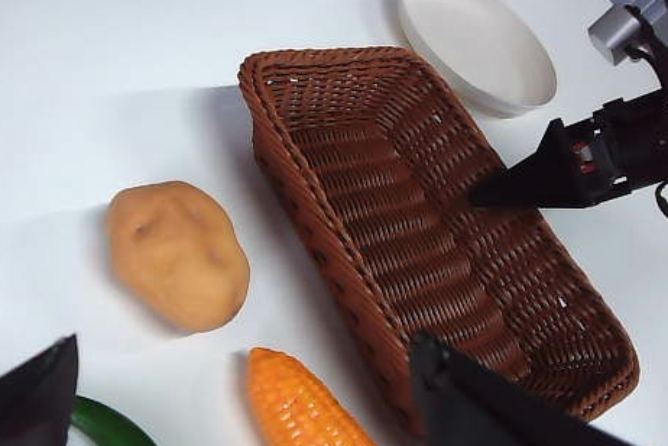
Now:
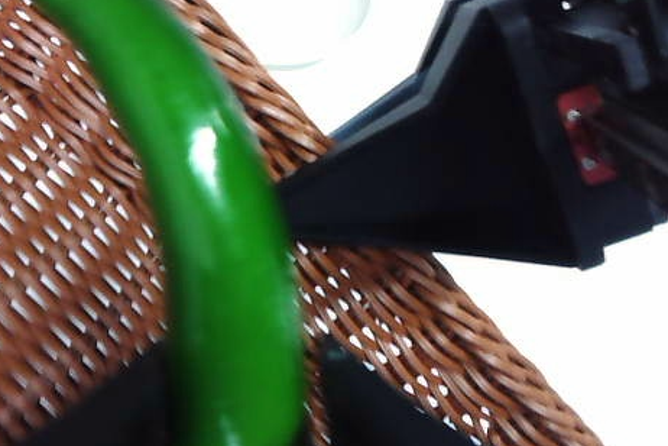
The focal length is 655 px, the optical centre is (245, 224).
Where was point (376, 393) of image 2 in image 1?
on the gripper
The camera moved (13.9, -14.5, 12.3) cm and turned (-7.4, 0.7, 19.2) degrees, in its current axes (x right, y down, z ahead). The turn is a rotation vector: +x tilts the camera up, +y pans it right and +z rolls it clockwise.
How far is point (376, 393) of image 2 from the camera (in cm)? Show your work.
Same point in image 1: it moves with the camera, so can't triangulate
Estimated depth ≈ 10.3 cm
